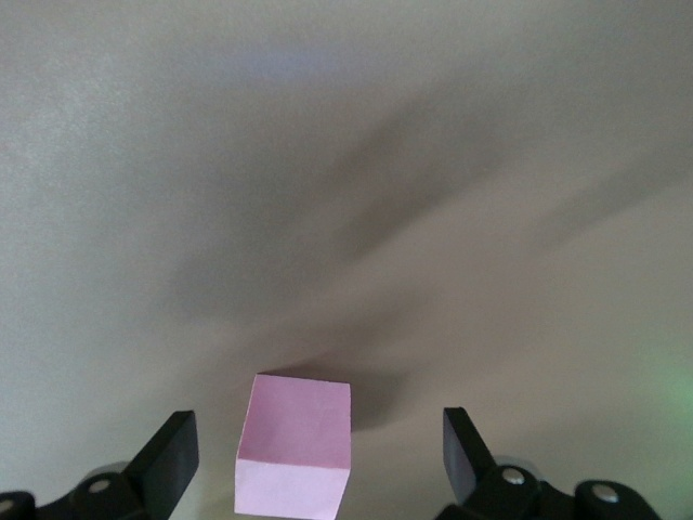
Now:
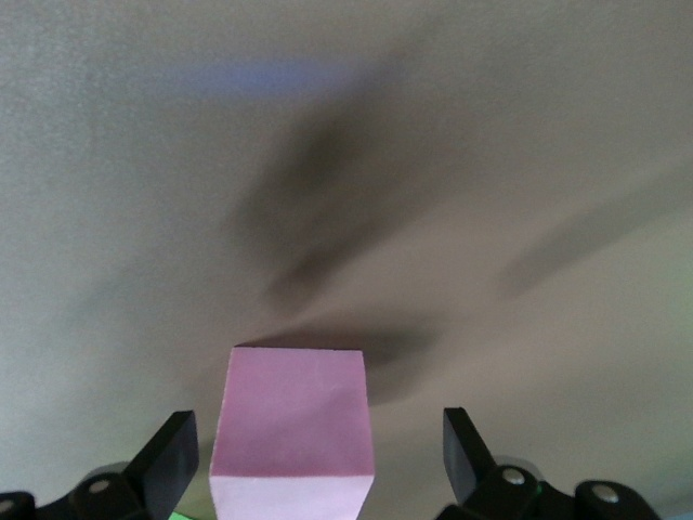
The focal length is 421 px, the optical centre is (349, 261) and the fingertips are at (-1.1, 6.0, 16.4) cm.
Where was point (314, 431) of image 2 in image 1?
[310, 436]
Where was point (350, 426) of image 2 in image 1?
[336, 434]
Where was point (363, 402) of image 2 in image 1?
[347, 419]
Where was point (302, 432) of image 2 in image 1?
[302, 435]
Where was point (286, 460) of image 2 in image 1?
[288, 453]
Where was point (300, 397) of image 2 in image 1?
[302, 412]
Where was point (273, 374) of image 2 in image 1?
[284, 394]
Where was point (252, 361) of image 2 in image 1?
[269, 385]
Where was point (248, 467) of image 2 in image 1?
[262, 455]
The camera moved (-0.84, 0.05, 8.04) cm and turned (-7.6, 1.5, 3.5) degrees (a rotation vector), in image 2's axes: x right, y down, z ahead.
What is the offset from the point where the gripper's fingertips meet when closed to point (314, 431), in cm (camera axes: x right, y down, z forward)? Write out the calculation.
Match in image 1: (310, 436)
Lens distortion: small
Corrected for the turn = (310, 436) rotated by (7.6, -1.5, -3.5) degrees = (309, 376)
Disparity in y = 376 - 431 = -55 px
Pixels from centre = 376 - 261 = 115 px
Depth = (focal length * move down - pixels from centre * move ahead) / disparity = (421 * 0.05 - 115 * 8.04) / (-55) = (21.05 - 924.6) / (-55) = -903.55 / (-55) = 16.4 cm
Right of the camera = (x - centre x) * depth / focal length = (314 - 349) * 16.4 / 421 = -1.4 cm
Down from the camera = (y - centre y) * depth / focal length = (431 - 261) * 16.4 / 421 = 6.6 cm
From the fingertips = (right, down, depth) - fingertips = (-1.4, 6.6, 16.4) - (-1.1, 6.0, 16.4) = (-0.3, 0.6, 0.0) cm
Would the fingertips close on that exact spot? yes
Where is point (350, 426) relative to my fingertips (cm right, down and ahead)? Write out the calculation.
Match in image 1: (336, 434)
Lens distortion: small
Corrected for the turn = (336, 434) rotated by (7.6, -1.5, -3.5) degrees = (334, 373)
Disparity in y = 373 - 426 = -53 px
Pixels from centre = 373 - 261 = 112 px
Depth = (focal length * move down - pixels from centre * move ahead) / disparity = (421 * 0.05 - 112 * 8.04) / (-53) = (21.05 - 900.48) / (-53) = -879.43 / (-53) = 16.6 cm
Right of the camera = (x - centre x) * depth / focal length = (350 - 349) * 16.6 / 421 = 0.0 cm
Down from the camera = (y - centre y) * depth / focal length = (426 - 261) * 16.6 / 421 = 6.5 cm
From the fingertips = (right, down, depth) - fingertips = (0.0, 6.5, 16.6) - (-1.1, 6.0, 16.4) = (1.1, 0.5, 0.2) cm
Would the fingertips close on that exact spot? yes
